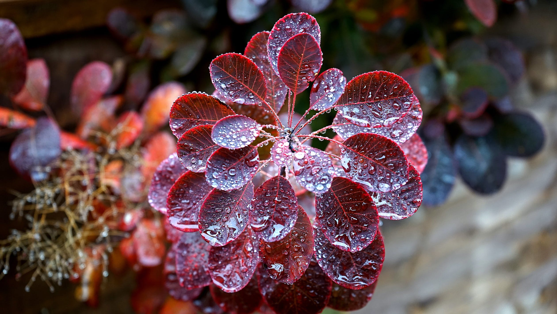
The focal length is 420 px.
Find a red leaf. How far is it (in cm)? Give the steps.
Location: (267, 70)
Opposite edges: (254, 34), (279, 110)
Apparent size = √((279 - 254)² + (110 - 34)²) = 80 px
Physical size ≈ 4.7 cm
Depth = focal length × physical size / apparent size = 420 × 4.7 / 80 = 24.7 cm
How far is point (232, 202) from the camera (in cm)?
22.3
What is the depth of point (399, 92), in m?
0.212
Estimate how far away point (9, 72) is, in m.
0.349
